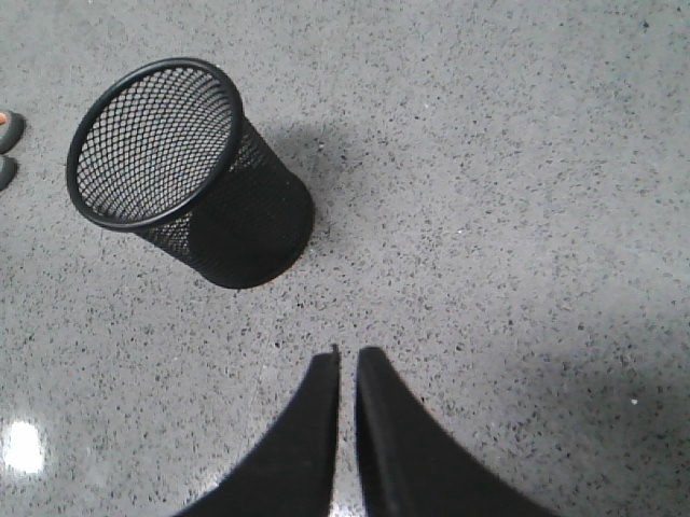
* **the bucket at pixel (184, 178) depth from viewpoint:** 31.3 centimetres
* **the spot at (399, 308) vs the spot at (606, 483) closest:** The spot at (606, 483)
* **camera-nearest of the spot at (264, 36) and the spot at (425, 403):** The spot at (425, 403)
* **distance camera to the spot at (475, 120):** 30.3 centimetres
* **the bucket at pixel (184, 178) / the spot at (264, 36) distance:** 13.5 centimetres
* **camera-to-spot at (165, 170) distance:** 30.2 centimetres
